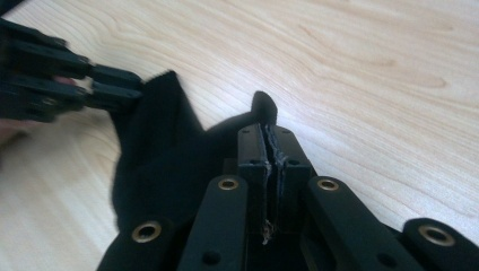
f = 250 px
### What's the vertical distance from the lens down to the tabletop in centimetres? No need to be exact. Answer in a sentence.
It's 18 centimetres up.

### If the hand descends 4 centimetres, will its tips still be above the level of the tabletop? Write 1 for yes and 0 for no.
1.

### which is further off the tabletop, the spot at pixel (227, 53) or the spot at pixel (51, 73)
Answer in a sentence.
The spot at pixel (51, 73) is higher.

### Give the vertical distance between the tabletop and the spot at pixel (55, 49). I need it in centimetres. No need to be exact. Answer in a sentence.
It's 6 centimetres up.

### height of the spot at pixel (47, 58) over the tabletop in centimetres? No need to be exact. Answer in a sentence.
It's 7 centimetres up.

